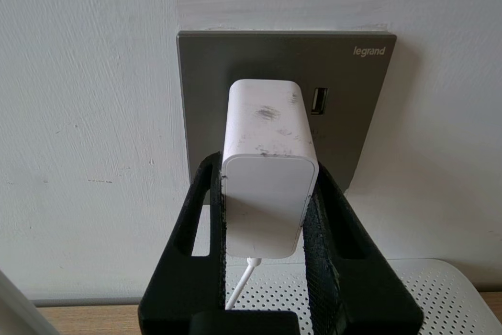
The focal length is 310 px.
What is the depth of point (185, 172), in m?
0.168
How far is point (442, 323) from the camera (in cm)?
18.0
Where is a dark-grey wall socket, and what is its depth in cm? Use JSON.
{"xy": [285, 58], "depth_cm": 12.3}
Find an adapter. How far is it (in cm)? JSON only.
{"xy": [268, 167], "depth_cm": 9.4}
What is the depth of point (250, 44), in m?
0.119
